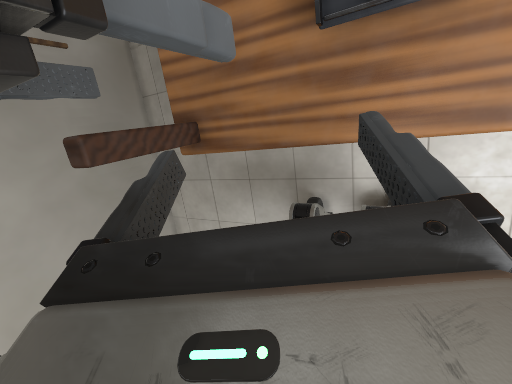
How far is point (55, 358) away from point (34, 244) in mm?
1539

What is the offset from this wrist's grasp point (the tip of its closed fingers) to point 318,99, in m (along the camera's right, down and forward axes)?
(0.120, -0.156, 0.334)

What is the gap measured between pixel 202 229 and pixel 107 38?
1355 mm

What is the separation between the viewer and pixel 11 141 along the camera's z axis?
1.10 meters

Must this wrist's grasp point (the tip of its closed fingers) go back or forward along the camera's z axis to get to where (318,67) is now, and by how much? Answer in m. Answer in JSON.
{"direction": "forward", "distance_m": 0.315}

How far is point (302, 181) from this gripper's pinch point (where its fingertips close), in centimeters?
122.3

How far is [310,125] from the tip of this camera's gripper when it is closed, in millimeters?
389

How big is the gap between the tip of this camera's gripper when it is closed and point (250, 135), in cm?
44.0

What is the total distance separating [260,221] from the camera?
61.58 inches

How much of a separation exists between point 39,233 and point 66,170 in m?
0.34

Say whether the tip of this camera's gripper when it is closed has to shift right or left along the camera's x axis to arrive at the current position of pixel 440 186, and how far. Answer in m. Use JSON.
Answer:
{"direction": "right", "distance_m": 0.056}

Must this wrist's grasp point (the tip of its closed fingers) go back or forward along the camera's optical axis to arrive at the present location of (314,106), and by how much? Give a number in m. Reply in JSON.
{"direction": "forward", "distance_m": 0.341}

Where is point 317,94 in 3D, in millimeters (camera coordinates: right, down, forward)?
(122, -193, 482)

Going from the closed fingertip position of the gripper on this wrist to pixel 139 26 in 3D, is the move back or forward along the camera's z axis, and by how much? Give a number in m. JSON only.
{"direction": "back", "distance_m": 0.078}

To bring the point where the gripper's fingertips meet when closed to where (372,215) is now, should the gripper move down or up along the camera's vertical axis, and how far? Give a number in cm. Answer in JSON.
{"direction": "down", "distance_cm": 3.4}

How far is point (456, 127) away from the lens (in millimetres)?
402

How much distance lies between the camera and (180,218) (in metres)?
1.91

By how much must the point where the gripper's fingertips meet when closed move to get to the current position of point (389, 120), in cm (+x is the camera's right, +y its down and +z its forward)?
(23.7, -10.2, 29.1)

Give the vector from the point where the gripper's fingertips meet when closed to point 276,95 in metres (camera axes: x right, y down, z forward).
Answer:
(0.039, -0.178, 0.369)

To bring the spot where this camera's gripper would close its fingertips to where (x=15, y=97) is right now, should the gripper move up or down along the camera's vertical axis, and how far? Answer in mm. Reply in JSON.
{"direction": "up", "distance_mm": 28}
